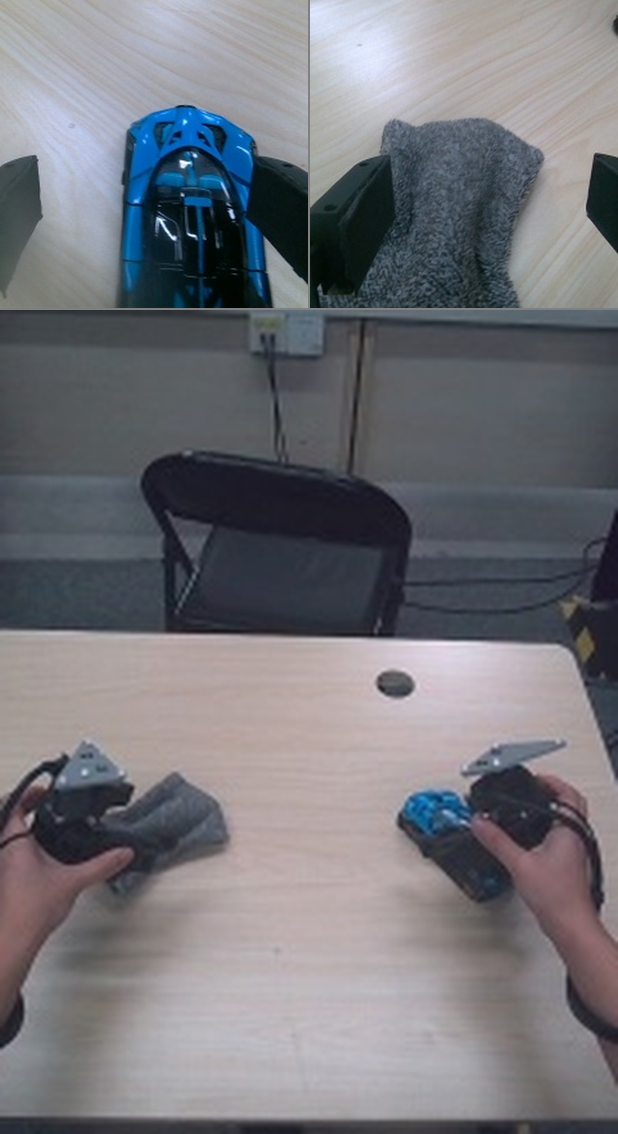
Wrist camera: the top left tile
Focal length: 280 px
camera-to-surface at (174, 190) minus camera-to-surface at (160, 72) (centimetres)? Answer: Just about -6 centimeters.
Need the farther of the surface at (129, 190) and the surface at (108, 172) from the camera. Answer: The surface at (108, 172), it's more distant.
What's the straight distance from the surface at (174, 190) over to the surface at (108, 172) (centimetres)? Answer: roughly 5 centimeters
